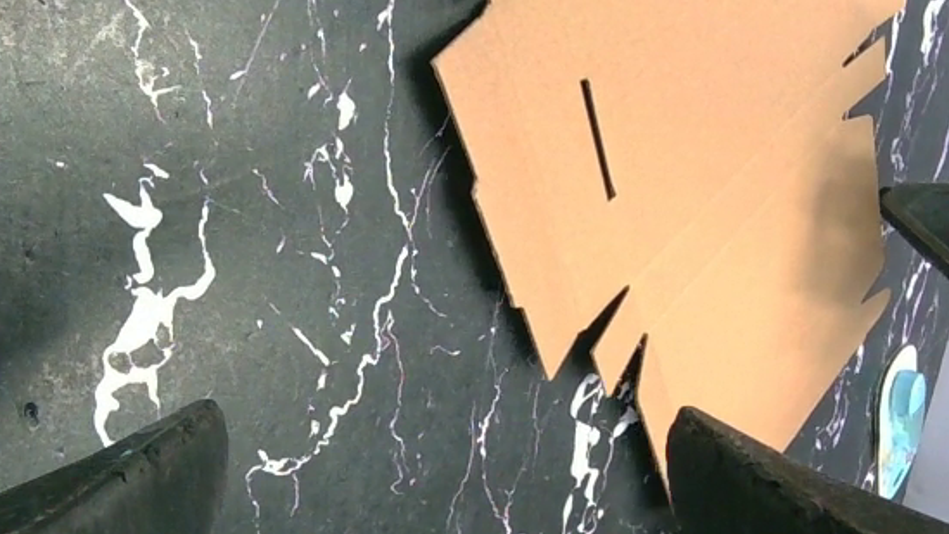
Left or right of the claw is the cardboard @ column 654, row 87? right
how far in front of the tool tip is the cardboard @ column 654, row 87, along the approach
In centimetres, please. roughly 17.4 cm
